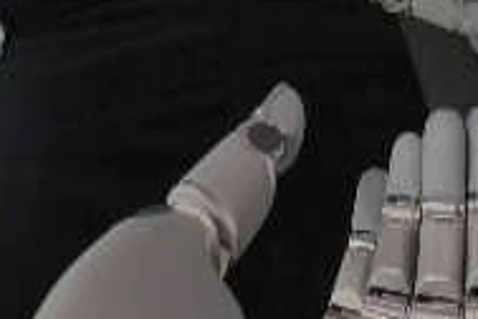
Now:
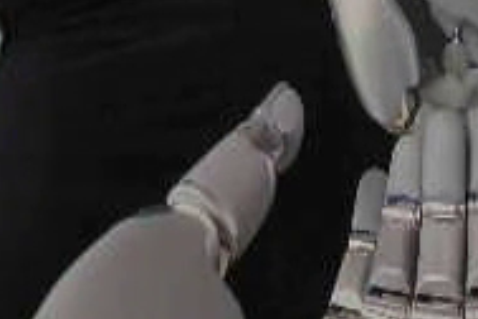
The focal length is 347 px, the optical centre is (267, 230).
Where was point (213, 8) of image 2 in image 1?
[213, 6]
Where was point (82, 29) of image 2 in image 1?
[82, 26]
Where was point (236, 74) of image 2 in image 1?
[236, 71]
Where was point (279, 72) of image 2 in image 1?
[279, 70]
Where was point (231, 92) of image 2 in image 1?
[231, 89]
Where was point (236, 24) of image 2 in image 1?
[236, 21]
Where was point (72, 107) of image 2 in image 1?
[72, 104]
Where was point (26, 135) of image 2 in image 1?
[27, 132]
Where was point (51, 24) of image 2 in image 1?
[52, 21]
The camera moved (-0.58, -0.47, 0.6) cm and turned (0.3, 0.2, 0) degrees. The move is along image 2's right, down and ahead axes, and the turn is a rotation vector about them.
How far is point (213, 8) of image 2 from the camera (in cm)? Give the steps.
Same point in image 1: (213, 6)
Lens distortion: too large to triangulate
Estimated depth ≈ 131.9 cm
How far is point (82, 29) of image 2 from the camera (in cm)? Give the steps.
Same point in image 1: (82, 26)
Lens distortion: too large to triangulate
Estimated depth ≈ 138.5 cm
